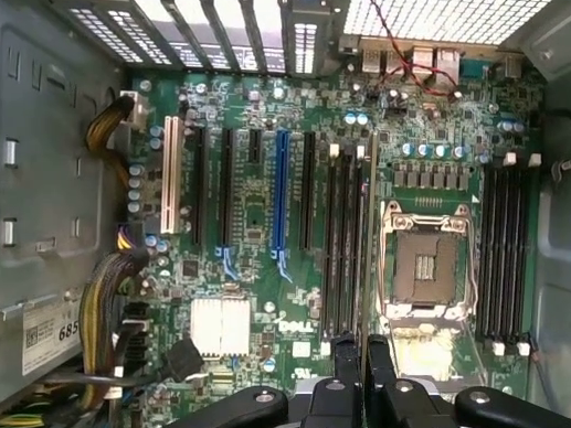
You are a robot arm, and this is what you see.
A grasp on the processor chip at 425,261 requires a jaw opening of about 4.9 cm.
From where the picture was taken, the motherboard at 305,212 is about 33.3 cm away.
